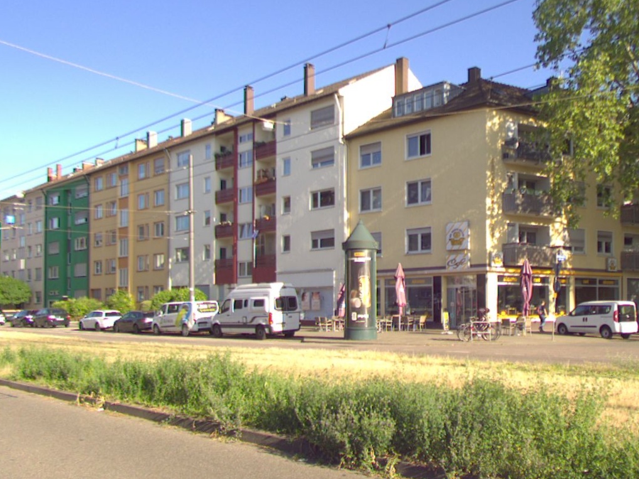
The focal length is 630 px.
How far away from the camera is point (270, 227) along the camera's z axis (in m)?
47.6

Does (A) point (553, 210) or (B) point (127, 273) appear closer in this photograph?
(A) point (553, 210)

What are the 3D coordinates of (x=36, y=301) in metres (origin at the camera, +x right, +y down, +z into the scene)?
(-34.35, 7.53, 81.49)

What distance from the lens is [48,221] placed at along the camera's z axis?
79197 mm

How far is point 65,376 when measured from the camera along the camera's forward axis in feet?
38.3

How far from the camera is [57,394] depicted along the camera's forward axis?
34.0 ft

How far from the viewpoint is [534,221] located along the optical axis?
35.4 m

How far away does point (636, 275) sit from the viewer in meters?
38.5

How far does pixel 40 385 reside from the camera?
11.2 metres

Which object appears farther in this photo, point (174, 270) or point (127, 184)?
point (127, 184)

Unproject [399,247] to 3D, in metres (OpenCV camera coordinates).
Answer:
(4.98, 0.44, 38.53)

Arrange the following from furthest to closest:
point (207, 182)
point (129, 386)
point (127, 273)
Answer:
point (127, 273) → point (207, 182) → point (129, 386)

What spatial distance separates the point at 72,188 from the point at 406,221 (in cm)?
4903

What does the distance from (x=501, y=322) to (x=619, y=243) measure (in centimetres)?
1095

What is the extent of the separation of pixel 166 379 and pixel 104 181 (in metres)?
63.3

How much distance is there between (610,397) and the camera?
26.6ft

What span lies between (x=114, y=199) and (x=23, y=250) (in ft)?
83.0

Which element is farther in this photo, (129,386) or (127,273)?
(127,273)

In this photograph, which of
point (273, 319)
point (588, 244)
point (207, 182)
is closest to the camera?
point (273, 319)

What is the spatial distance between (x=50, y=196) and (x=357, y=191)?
166ft

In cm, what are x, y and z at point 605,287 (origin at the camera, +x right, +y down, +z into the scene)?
(1794, 285, 3740)

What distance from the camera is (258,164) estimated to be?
49760 millimetres

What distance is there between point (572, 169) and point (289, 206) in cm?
2096
